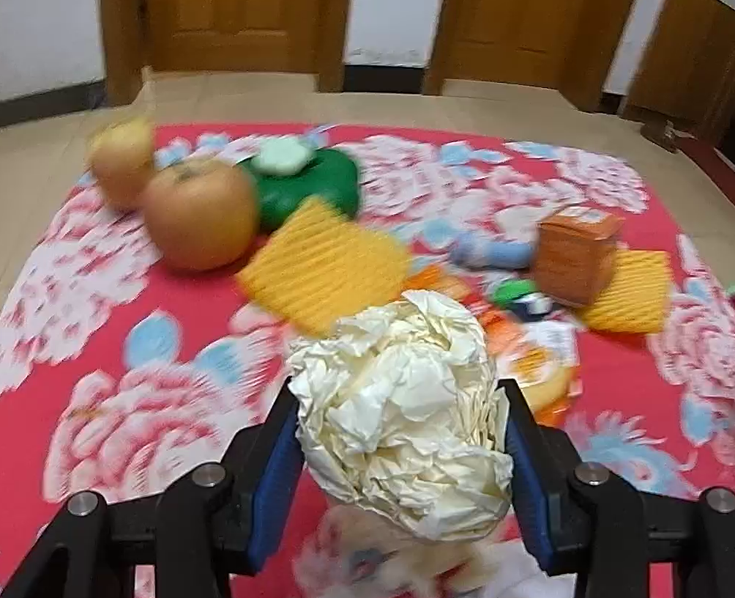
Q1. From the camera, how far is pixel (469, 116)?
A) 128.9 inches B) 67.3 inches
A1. B

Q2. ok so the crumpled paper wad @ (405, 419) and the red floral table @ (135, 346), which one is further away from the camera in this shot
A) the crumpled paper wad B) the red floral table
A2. B

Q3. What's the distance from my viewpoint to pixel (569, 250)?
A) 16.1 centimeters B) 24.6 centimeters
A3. B

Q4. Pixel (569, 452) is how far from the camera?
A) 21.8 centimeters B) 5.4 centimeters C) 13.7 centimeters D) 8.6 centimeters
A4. D

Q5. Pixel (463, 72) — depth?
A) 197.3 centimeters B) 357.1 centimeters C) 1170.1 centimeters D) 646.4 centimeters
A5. A

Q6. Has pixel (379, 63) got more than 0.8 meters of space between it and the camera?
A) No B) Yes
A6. B

